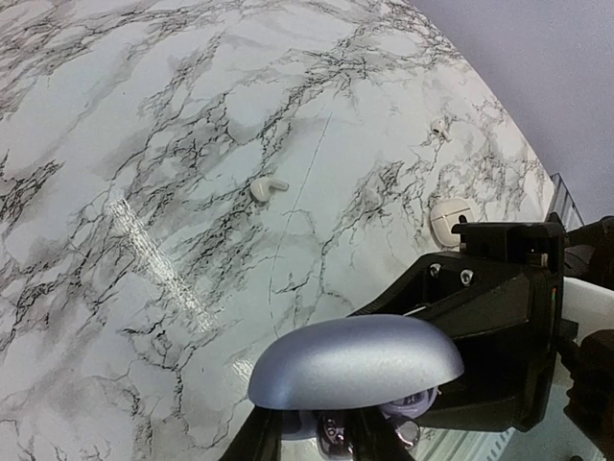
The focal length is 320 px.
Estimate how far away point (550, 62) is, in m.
0.38
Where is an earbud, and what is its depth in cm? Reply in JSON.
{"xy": [261, 186], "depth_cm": 24.1}
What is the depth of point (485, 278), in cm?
11.1
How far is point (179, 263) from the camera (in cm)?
21.1
